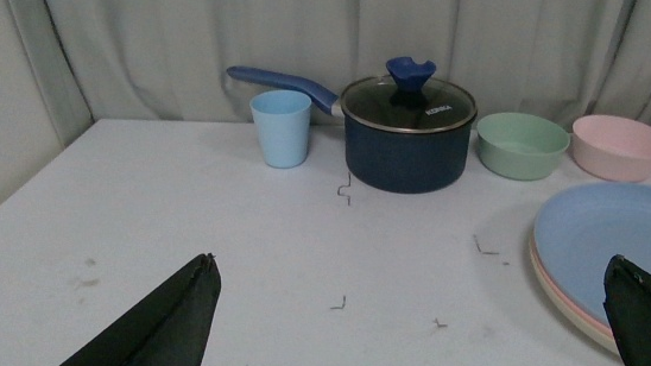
(1) In this image, is the green bowl narrower than 2.8 inches?
Solution: No
(2) What's the distance from my viewpoint to the green bowl (inches)? No need to be exact. Leave out the unit.
Solution: 23
